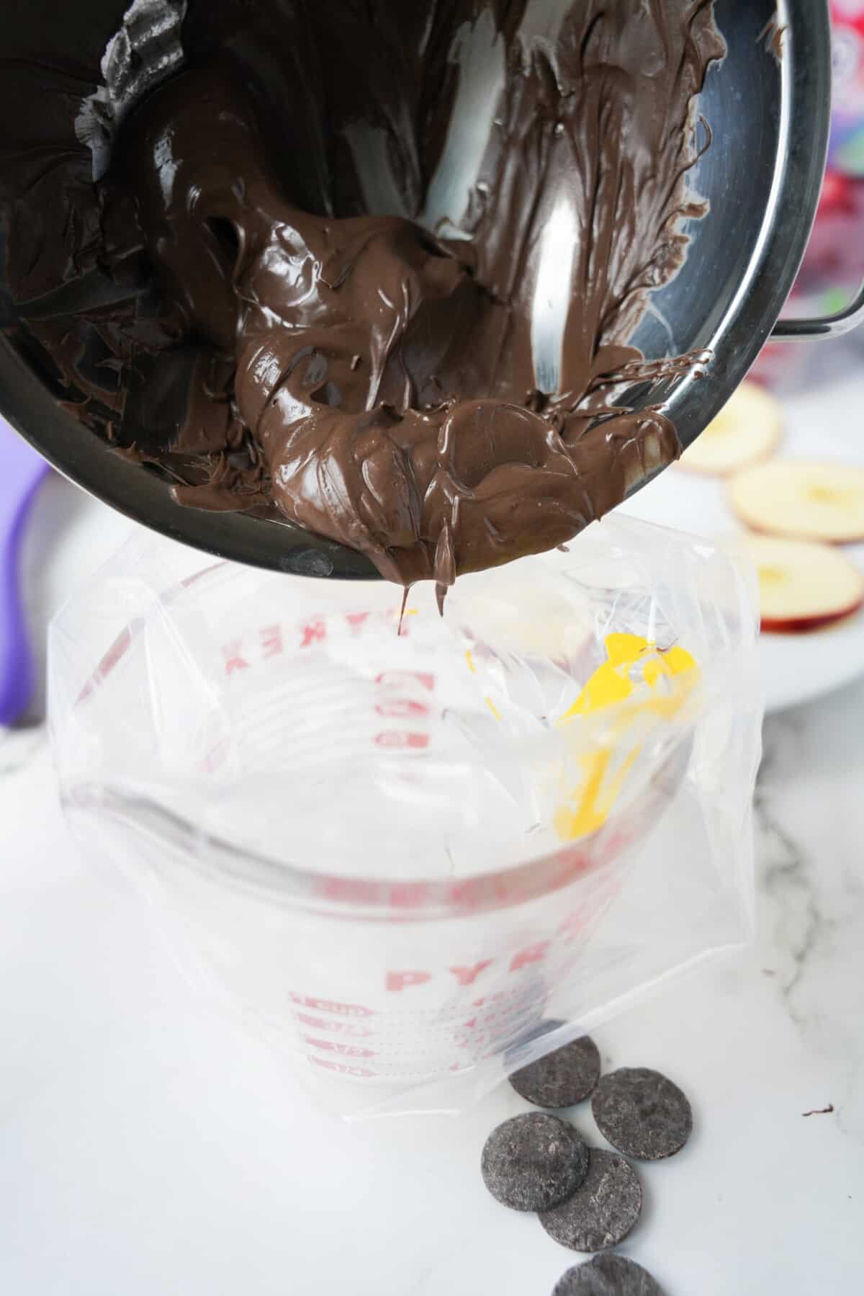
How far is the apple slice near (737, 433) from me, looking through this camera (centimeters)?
around 72.3 centimeters
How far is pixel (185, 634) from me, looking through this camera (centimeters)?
around 53.6 centimeters
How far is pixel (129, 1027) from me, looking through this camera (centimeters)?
around 51.6 centimeters
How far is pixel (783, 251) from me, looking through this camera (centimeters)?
around 44.2 centimeters
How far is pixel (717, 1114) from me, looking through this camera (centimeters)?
around 49.6 centimeters
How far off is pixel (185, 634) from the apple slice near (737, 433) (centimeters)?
around 28.6 centimeters
